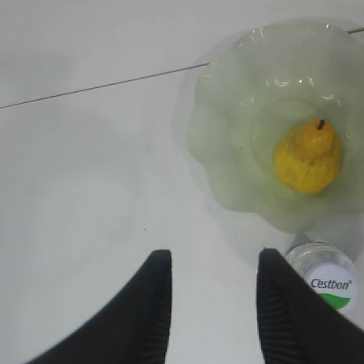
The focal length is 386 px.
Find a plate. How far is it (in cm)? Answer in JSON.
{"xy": [221, 142], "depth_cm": 43.4}
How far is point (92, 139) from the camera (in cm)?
48.8
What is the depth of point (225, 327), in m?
0.41
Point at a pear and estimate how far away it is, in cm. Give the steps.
Pixel: (308, 157)
Opposite edges: (277, 179), (338, 139)
Apparent size = sqrt((338 - 277)**2 + (179 - 139)**2) = 73 px
Actual size ~ 7.1 cm
Distance = focal length * actual size / apparent size = 386 * 7.1 / 73 = 37.5 cm
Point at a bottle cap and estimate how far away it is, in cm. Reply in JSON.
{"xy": [330, 285], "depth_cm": 23.8}
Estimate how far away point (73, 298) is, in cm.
45.2
